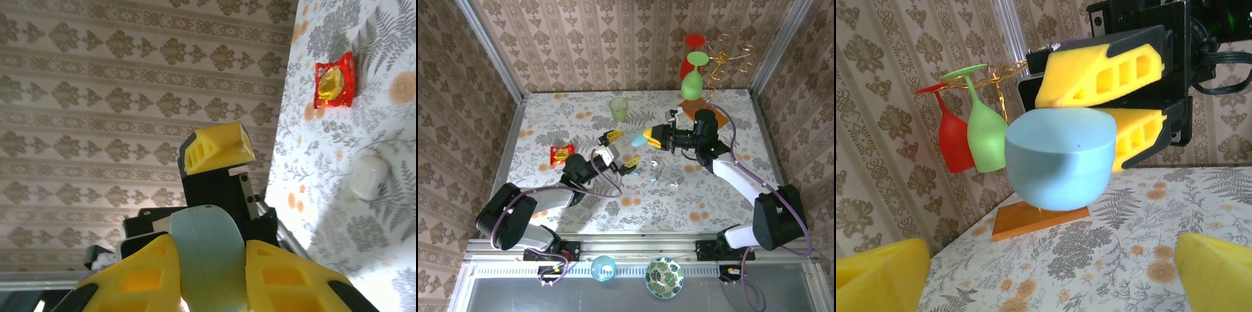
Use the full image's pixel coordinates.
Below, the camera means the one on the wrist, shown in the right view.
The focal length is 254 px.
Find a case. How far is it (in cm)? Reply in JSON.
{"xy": [1060, 159], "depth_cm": 7.6}
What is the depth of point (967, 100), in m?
0.67
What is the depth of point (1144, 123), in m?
0.14
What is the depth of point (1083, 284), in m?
0.37
